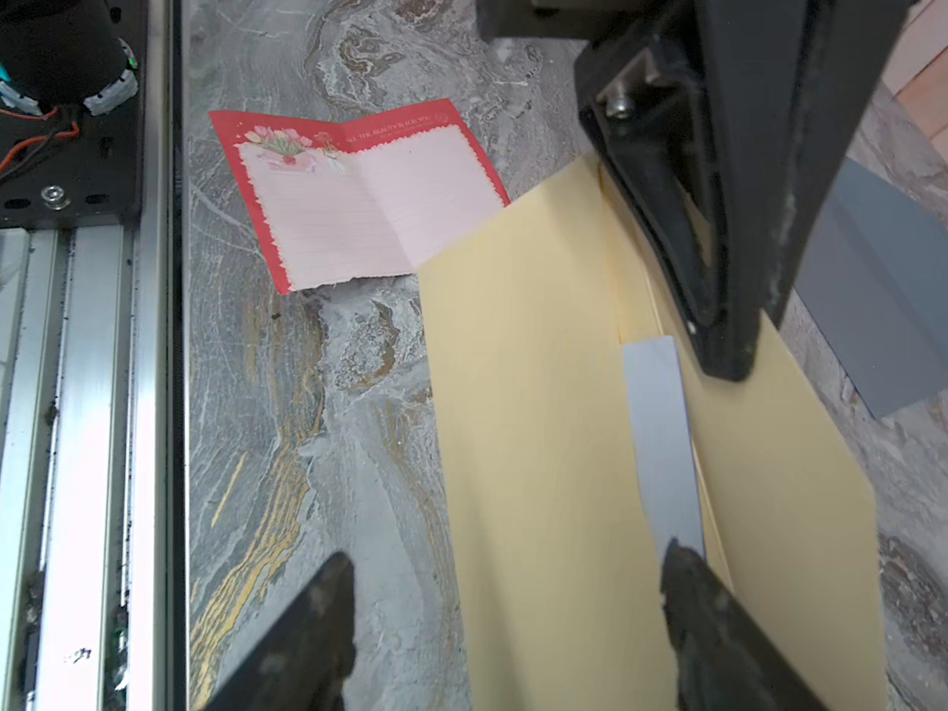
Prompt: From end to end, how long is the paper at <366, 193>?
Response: It comes to about 16.6 cm.

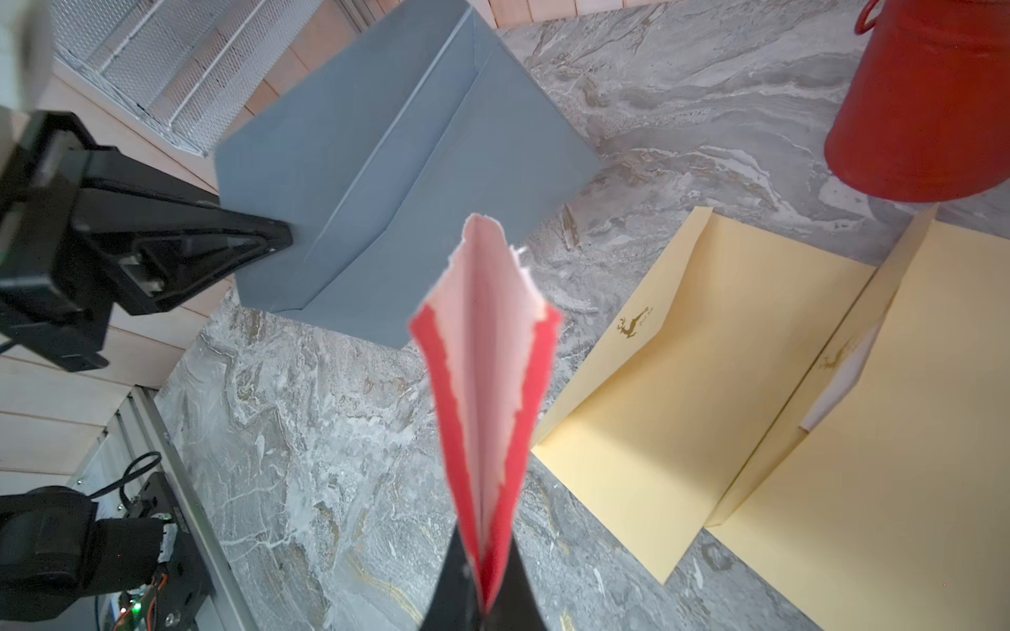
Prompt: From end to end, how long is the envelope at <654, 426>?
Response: It comes to about 22.3 cm.

